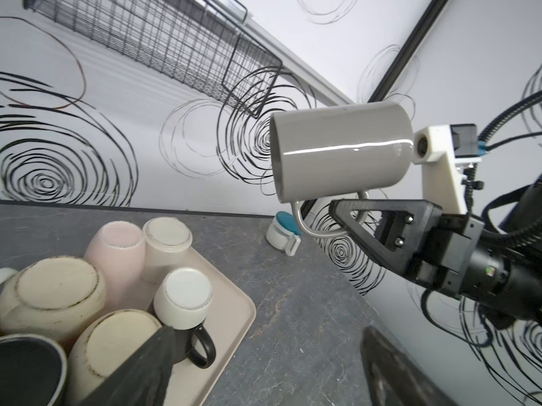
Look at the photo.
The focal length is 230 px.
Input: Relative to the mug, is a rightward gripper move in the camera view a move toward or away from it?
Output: toward
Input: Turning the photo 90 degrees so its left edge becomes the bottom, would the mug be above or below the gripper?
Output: above
